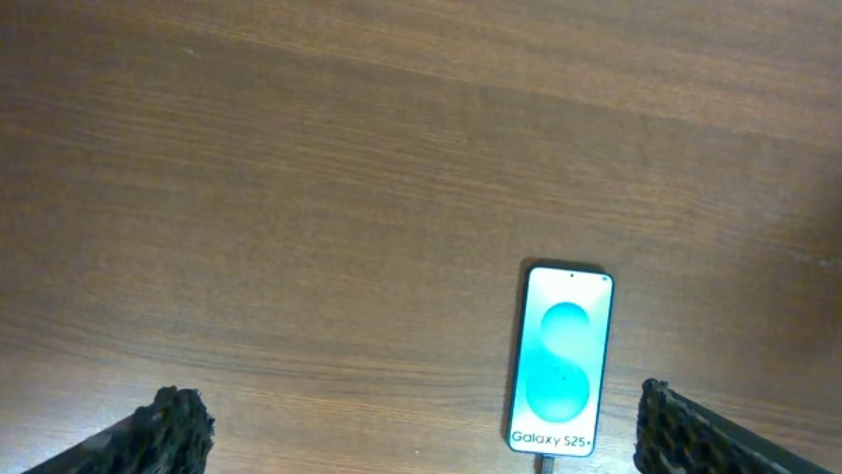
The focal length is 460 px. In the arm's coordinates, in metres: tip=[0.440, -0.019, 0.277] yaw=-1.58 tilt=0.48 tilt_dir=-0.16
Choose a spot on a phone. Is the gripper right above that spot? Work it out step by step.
Phone: pixel (567, 298)
Spot straight below the gripper: (398, 300)
Gap right in the image: about 0.141 m
Gap up in the image: about 0.002 m
Image right, in the arm's axes = (cos(yaw), sin(yaw)) = (cos(-1.58), sin(-1.58)) = (-0.009, -1.000)
Image up, in the arm's axes = (-sin(yaw), cos(yaw)) = (1.000, -0.009)
Move = gap right * image right + gap up * image up = 0.141 * (-0.009, -1.000) + 0.002 * (1.000, -0.009) = (0.001, -0.141) m
New position = tip + move = (0.440, -0.019) + (0.001, -0.141) = (0.441, -0.160) m
Distance to move = sqrt(0.001^2 + (-0.141)^2) = 0.141 m
Lined up (within 0.02 m)? 0.141 >= 0.02, so no
